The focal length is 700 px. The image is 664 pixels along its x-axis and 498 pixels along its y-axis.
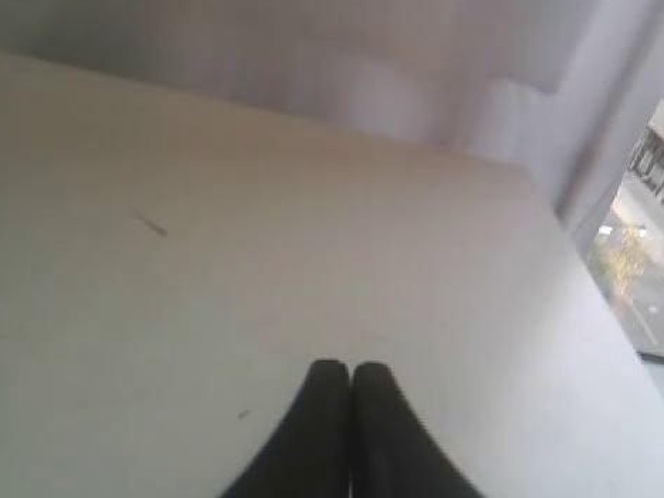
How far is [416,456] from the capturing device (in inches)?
3.41

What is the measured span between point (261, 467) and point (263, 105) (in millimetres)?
730

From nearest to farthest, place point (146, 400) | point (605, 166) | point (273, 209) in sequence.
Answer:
point (146, 400)
point (273, 209)
point (605, 166)

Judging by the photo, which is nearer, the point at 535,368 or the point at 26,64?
the point at 535,368

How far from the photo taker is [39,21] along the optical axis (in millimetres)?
713

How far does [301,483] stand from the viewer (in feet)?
0.261

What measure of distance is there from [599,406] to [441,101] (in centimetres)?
45.3

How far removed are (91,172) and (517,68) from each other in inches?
18.88

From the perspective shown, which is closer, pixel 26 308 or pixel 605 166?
pixel 26 308

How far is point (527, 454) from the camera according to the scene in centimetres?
37.4

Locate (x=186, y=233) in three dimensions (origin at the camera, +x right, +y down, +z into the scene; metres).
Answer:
(-0.101, -0.011, 0.488)

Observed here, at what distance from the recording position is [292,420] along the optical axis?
0.312ft

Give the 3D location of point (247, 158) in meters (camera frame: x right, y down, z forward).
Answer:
(-0.075, -0.081, 0.620)

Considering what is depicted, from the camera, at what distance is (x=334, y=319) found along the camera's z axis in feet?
1.439

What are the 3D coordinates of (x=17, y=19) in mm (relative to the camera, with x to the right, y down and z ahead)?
(-316, -232, 709)

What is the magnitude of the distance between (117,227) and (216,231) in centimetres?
6.7

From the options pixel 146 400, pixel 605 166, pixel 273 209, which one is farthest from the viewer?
pixel 605 166

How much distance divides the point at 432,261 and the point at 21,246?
11.16 inches

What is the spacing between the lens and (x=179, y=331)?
398 millimetres

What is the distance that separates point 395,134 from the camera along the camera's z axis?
80.7 centimetres

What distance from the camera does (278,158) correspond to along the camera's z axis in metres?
0.635

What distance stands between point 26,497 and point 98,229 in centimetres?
21.4

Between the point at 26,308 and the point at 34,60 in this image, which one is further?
the point at 34,60
